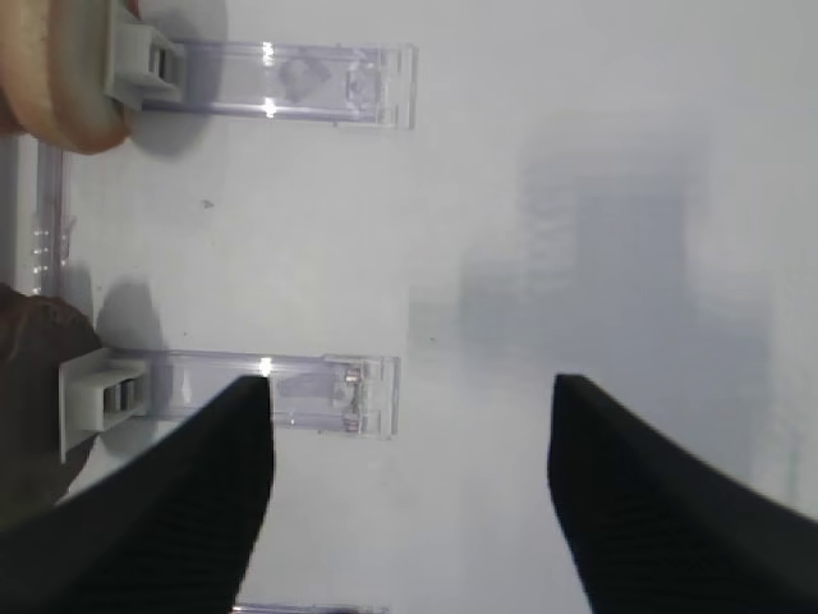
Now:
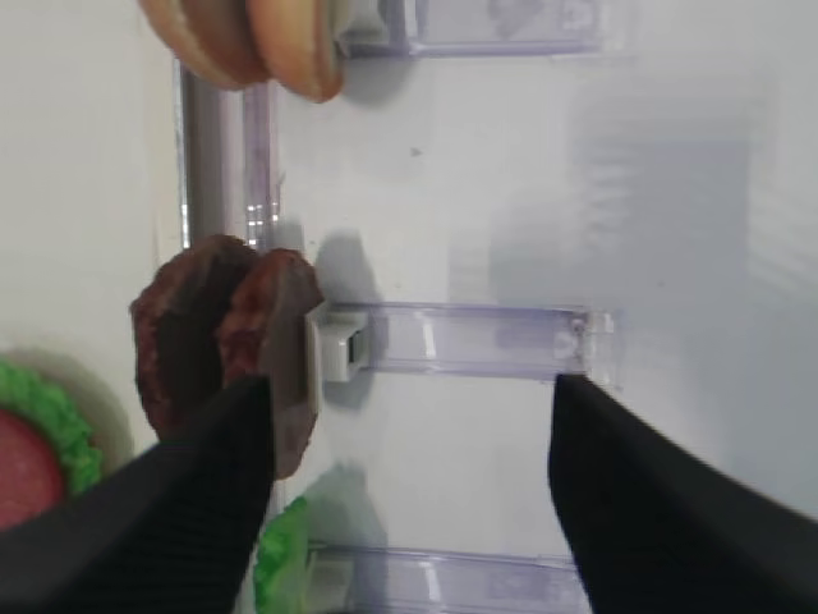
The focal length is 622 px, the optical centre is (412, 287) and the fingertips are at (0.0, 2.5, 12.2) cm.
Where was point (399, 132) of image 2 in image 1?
[192, 184]
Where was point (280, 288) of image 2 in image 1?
[17, 337]
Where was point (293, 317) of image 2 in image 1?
[45, 366]
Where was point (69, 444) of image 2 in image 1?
out of view
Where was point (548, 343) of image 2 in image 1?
[328, 393]
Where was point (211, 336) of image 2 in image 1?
out of view
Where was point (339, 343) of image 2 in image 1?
[96, 391]
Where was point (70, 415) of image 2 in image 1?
out of view
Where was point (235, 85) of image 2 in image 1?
out of view
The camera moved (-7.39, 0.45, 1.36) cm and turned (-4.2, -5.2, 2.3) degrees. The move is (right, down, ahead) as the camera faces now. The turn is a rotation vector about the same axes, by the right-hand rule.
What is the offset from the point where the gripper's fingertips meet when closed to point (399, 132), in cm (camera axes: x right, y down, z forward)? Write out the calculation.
Match in image 1: (192, 184)
Lens distortion: small
Without the rotation = (192, 184) rotated by (4.2, 5.2, -2.3) degrees = (246, 148)
Shift in x = 246 - 399 = -153 px
Pixels from centre = 246 - 412 = -166 px
Depth = (focal length * move right - pixels from centre * move ahead) / shift = (622 * (-7.39) - (-166) * 1.36) / (-153) = (-4596.58 - (-225.76)) / (-153) = -4370.82 / (-153) = 28.6 cm
Right of the camera = (x - centre x) * depth / focal length = (399 - 412) * 28.6 / 622 = -0.6 cm
Down from the camera = (y - centre y) * depth / focal length = (132 - 287) * 28.6 / 622 = -7.1 cm
From the fingertips = (right, down, depth) - fingertips = (-0.6, -7.1, 28.6) - (0.0, 2.5, 12.2) = (-0.6, -9.6, 16.4) cm
Would closing now pinch that exact spot? no
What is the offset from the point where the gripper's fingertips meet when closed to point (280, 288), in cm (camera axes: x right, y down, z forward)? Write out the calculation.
Match in image 1: (17, 337)
Lens distortion: small
Without the rotation = (17, 337) rotated by (4.2, 5.2, -2.3) degrees = (95, 304)
Shift in x = 95 - 280 = -185 px
Pixels from centre = 95 - 412 = -317 px
Depth = (focal length * move right - pixels from centre * move ahead) / shift = (622 * (-7.39) - (-317) * 1.36) / (-185) = (-4596.58 - (-431.12)) / (-185) = -4165.46 / (-185) = 22.5 cm
Right of the camera = (x - centre x) * depth / focal length = (280 - 412) * 22.5 / 622 = -4.8 cm
Down from the camera = (y - centre y) * depth / focal length = (288 - 287) * 22.5 / 622 = 0.0 cm
From the fingertips = (right, down, depth) - fingertips = (-4.8, 0.0, 22.5) - (0.0, 2.5, 12.2) = (-4.8, -2.5, 10.3) cm
Would closing now pinch that exact spot? no
